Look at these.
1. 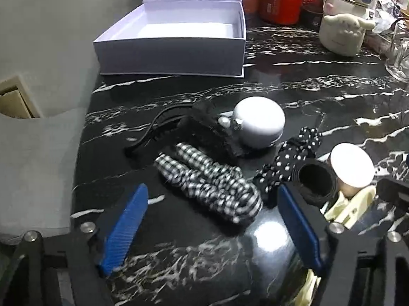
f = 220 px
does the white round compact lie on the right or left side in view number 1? Right.
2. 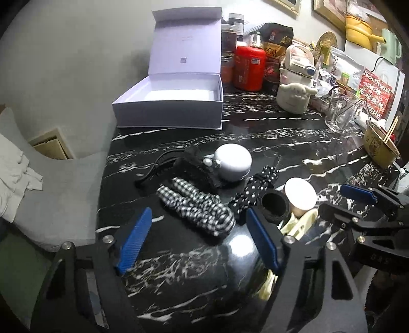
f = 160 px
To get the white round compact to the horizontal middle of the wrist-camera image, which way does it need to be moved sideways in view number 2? Left.
